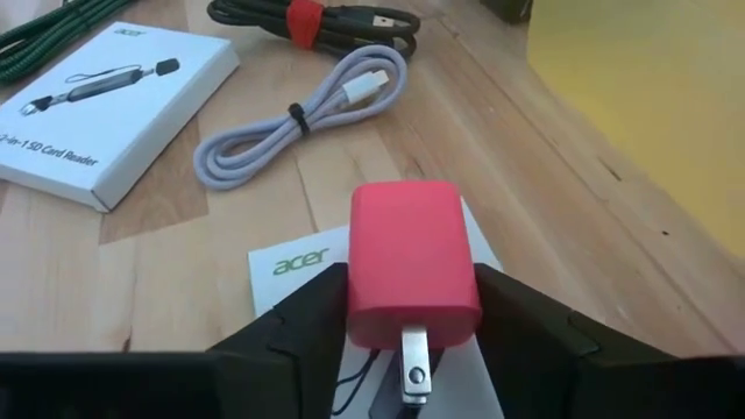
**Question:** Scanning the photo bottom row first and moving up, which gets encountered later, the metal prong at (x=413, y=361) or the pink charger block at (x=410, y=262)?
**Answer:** The pink charger block.

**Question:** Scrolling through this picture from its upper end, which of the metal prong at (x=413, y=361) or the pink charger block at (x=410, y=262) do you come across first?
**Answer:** The pink charger block.

